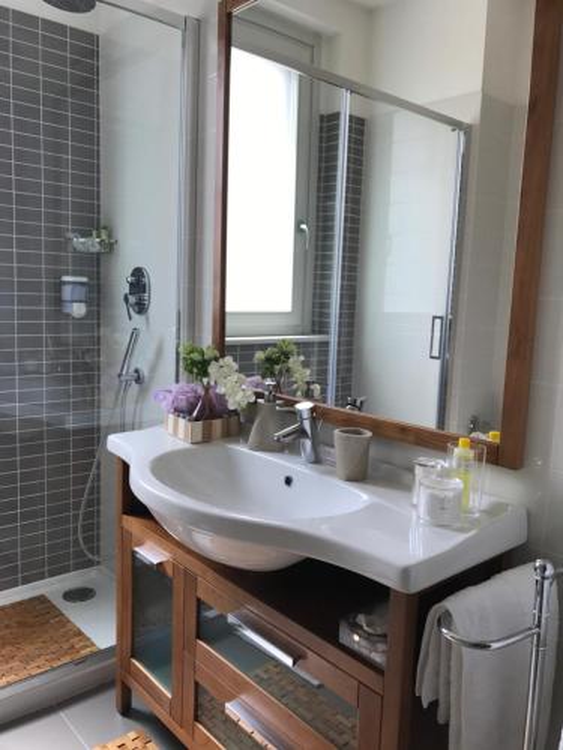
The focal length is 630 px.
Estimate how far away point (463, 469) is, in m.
1.289
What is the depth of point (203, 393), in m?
1.835
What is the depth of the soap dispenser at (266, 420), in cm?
173.1
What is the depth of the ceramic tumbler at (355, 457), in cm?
148.4
